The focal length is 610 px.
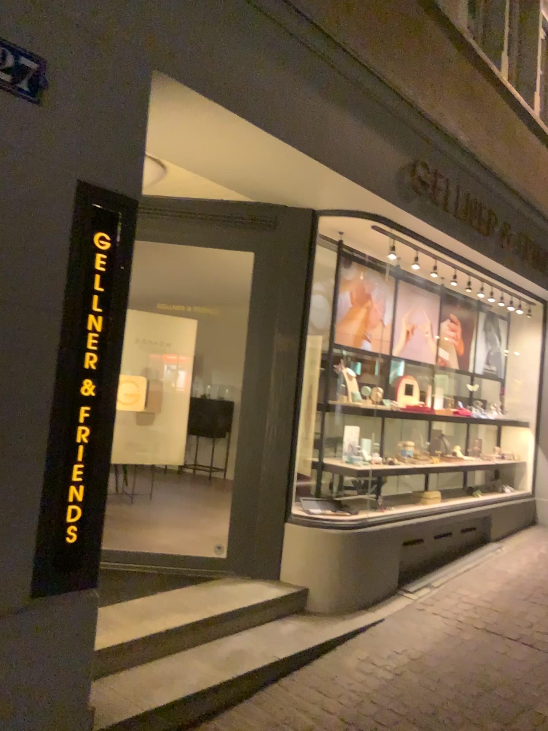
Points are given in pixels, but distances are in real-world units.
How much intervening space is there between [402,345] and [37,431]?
11.1 feet

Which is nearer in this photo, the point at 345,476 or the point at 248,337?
the point at 248,337

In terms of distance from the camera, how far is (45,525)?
2070mm

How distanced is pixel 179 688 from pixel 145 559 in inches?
52.5

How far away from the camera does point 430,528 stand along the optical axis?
459cm

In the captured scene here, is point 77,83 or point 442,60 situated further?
point 442,60

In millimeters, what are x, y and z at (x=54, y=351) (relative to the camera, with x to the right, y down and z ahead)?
(-738, -21, 2066)

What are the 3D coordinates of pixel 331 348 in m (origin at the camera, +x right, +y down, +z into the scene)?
(0.40, -0.06, 4.23)

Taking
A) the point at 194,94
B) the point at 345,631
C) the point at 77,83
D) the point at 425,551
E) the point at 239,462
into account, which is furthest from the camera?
the point at 425,551

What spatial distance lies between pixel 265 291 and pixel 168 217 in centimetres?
77

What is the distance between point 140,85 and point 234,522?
256 cm

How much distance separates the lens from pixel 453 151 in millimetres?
4258

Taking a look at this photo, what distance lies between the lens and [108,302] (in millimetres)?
2234

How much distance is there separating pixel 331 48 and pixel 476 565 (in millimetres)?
3747

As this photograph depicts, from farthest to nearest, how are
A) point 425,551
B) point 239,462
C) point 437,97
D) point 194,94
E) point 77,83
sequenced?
point 425,551, point 437,97, point 239,462, point 194,94, point 77,83

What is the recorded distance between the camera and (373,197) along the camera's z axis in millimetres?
3590

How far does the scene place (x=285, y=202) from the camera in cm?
378

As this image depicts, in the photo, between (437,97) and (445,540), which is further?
(445,540)

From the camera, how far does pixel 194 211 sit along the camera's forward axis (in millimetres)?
3855

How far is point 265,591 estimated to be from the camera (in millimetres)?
3486

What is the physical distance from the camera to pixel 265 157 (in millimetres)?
3088

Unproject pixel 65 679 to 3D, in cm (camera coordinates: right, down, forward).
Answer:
(-72, 111, 212)

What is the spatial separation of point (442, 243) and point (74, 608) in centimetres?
336
